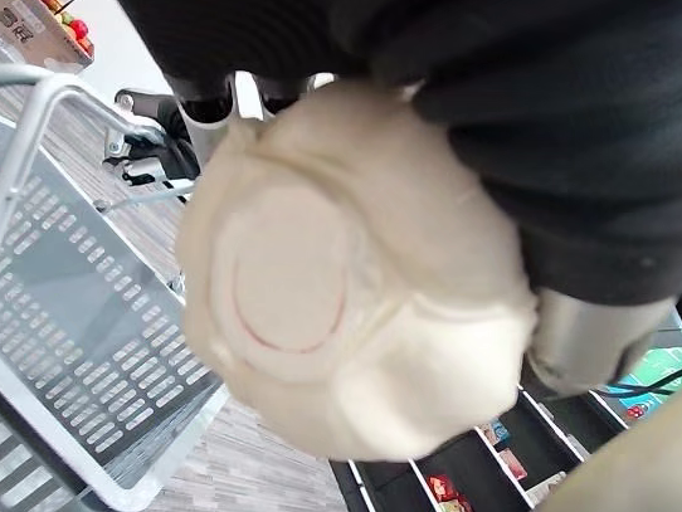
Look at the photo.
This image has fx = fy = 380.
**Need depth of the spot at (49, 291) from the camera. Use cm. No need to be exact. Don't use digits.**
forty-one centimetres

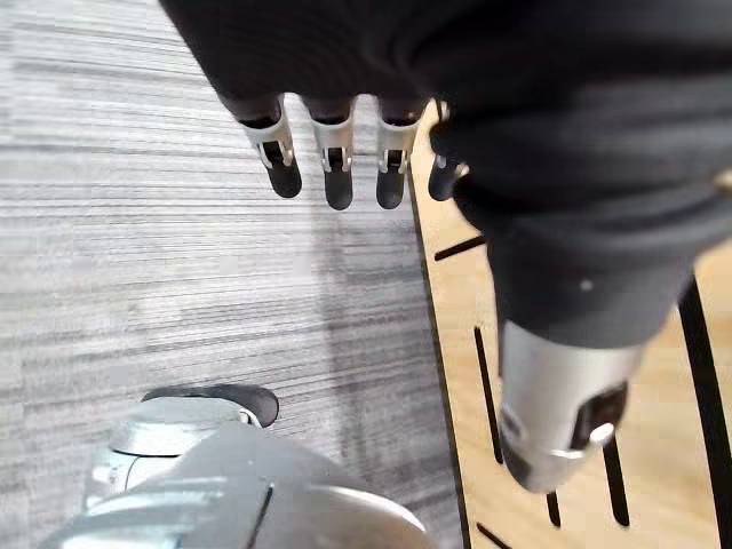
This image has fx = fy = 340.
**Need depth of the spot at (629, 252) from the camera. Use cm. No need to be exact. Don't use digits.**
five centimetres

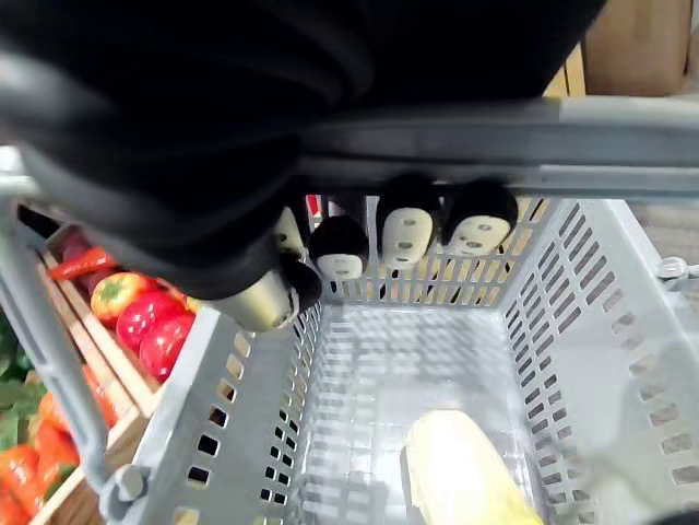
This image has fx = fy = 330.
**Need depth of the spot at (73, 415) from the camera. Use cm. No need to be exact. Don't use digits.**
eleven centimetres

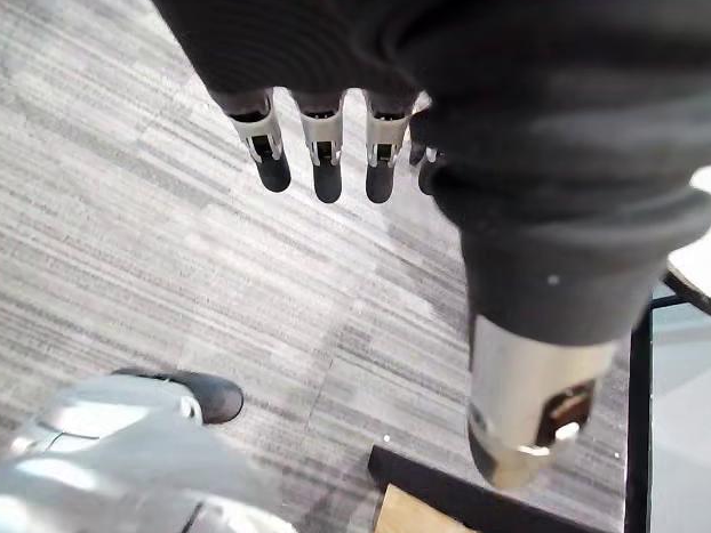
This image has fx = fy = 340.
**Need depth of the spot at (17, 330) from the camera. Use cm. No need to be exact. Don't use digits.**
forty-seven centimetres

